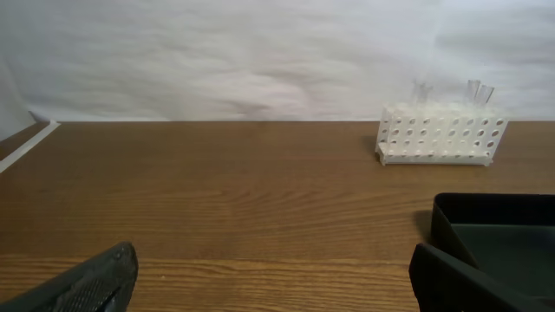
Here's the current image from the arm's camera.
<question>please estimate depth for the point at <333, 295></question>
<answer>Roughly 27.2 centimetres</answer>
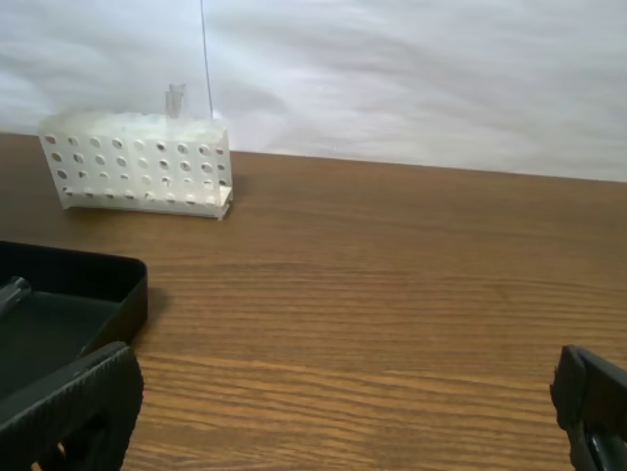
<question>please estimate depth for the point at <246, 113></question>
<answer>Roughly 61.6 centimetres</answer>
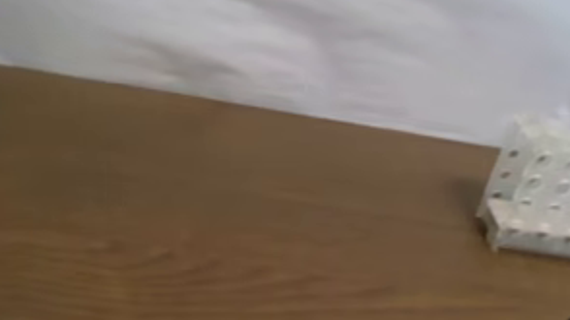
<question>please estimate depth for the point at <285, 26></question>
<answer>Roughly 61.4 centimetres</answer>
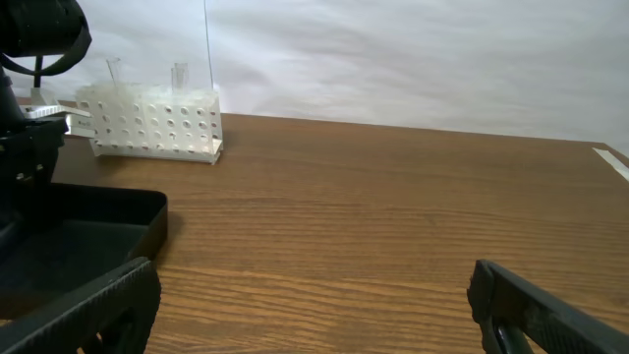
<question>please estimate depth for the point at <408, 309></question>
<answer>Roughly 28.7 centimetres</answer>
